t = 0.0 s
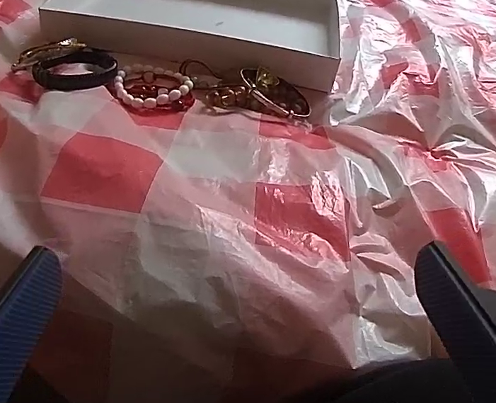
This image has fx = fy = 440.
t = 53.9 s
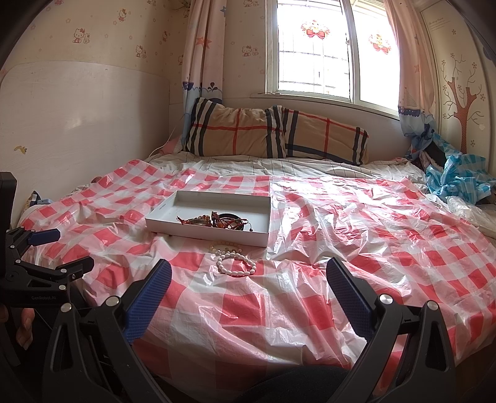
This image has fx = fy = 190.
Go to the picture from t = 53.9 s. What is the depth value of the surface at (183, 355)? ~15.6 centimeters.
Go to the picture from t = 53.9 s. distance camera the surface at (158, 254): ~30.6 centimeters.
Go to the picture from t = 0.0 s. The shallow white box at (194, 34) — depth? ~35.4 centimeters.
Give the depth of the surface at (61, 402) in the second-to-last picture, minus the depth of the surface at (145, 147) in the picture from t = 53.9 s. -92.8 centimeters.
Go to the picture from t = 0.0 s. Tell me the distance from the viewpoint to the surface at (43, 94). ~29.3 centimeters.
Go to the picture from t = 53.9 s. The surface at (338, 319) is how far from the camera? ~19.7 centimeters.
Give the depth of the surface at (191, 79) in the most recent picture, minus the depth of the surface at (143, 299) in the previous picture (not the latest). 81.3 centimeters.
